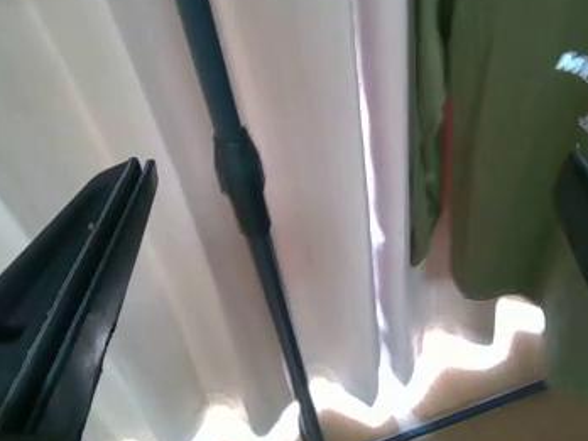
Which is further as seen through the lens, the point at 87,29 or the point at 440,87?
the point at 440,87

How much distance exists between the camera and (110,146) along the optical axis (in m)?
0.581

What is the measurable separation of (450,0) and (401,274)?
16.25 inches

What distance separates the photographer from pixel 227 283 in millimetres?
724

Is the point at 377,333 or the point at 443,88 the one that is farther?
the point at 377,333

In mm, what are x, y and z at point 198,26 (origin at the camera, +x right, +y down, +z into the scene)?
(-53, -107, 299)

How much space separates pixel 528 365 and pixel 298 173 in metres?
0.697

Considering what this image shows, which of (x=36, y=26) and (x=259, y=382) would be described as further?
(x=259, y=382)

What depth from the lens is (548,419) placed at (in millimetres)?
1003

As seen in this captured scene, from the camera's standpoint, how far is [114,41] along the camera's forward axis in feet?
1.501

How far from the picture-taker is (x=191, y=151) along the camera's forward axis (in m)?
0.577

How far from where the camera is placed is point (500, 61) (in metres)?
0.497

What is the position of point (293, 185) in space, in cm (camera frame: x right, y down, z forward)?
(-0.2, -4.4, 68.7)

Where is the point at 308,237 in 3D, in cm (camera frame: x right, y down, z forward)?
(1.8, 2.3, 75.7)

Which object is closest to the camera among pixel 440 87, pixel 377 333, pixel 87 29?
pixel 87 29

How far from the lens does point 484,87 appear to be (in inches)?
21.03

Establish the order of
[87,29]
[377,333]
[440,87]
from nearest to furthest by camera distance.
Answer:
[87,29], [440,87], [377,333]

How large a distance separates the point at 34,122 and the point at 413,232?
491 mm

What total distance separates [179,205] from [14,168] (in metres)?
0.166

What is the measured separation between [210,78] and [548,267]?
47.9 cm

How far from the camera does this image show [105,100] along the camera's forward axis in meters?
0.532

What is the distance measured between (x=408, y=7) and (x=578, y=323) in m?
0.377

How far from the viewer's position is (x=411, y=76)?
1.840ft
